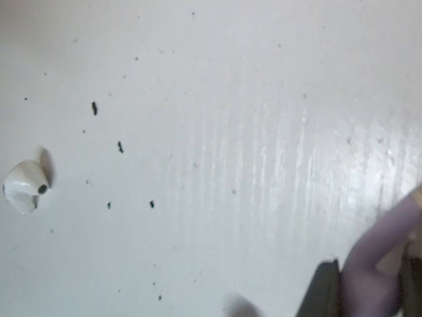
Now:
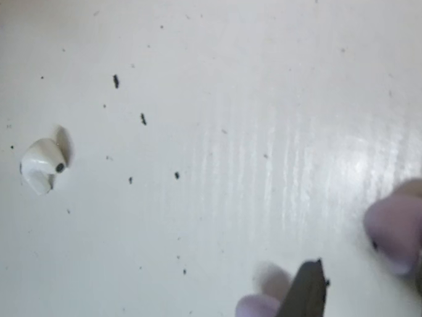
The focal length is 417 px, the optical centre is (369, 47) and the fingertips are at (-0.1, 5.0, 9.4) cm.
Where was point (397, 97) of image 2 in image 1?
[354, 147]
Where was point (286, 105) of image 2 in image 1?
[252, 144]
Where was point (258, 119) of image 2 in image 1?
[226, 156]
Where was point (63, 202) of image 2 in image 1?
[47, 222]
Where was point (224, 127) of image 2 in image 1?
[195, 161]
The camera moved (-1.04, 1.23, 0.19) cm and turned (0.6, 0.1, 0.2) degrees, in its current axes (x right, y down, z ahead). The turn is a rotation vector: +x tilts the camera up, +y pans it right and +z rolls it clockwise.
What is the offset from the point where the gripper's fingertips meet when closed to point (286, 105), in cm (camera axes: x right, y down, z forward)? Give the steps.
In image 1: (252, 144)
Lens distortion: small
With the camera's turn undone = (252, 144) rotated by (-0.6, -0.1, -0.2) degrees = (251, 149)
Shift in y = 149 - 105 = 44 px
Pixels from centre = 149 - 47 = 102 px
Depth = (focal length * move down - pixels from centre * move ahead) / shift = (417 * 1.23 - 102 * 0.19) / 44 = (512.91 - 19.38) / 44 = 493.53 / 44 = 11.2 cm
Right of the camera = (x - centre x) * depth / focal length = (286 - 369) * 11.2 / 417 = -2.2 cm
Down from the camera = (y - centre y) * depth / focal length = (105 - 47) * 11.2 / 417 = 1.6 cm
Offset = (right, down, depth) - fingertips = (-2.2, 1.6, 11.2) - (-0.1, 5.0, 9.4) = (-2.1, -3.4, 1.8) cm
Between the fingers? no
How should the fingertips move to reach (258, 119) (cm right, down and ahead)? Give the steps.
In image 1: (226, 156)
Lens distortion: small
With the camera's turn undone = (226, 156) rotated by (-0.6, -0.1, -0.2) degrees = (225, 161)
Shift in y = 161 - 119 = 42 px
Pixels from centre = 161 - 47 = 114 px
Depth = (focal length * move down - pixels from centre * move ahead) / shift = (417 * 1.23 - 114 * 0.19) / 42 = (512.91 - 21.66) / 42 = 491.25 / 42 = 11.7 cm
Right of the camera = (x - centre x) * depth / focal length = (258 - 369) * 11.7 / 417 = -3.1 cm
Down from the camera = (y - centre y) * depth / focal length = (119 - 47) * 11.7 / 417 = 2.0 cm
Offset = (right, down, depth) - fingertips = (-3.1, 2.0, 11.7) - (-0.1, 5.0, 9.4) = (-3.0, -3.0, 2.3) cm
Between the fingers? no
